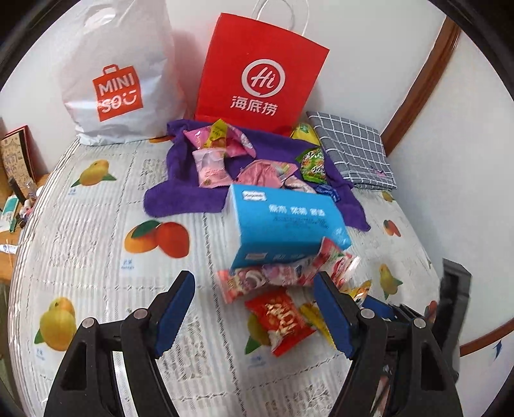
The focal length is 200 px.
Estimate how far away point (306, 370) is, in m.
0.167
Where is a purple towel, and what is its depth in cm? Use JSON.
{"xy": [179, 194], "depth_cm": 23.1}
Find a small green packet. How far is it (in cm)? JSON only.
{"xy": [311, 161], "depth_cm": 37.5}
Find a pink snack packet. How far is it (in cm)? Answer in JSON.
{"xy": [213, 175], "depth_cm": 28.2}
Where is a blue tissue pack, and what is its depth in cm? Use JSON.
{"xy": [270, 225], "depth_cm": 20.6}
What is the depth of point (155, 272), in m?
0.193
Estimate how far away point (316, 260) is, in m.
0.215
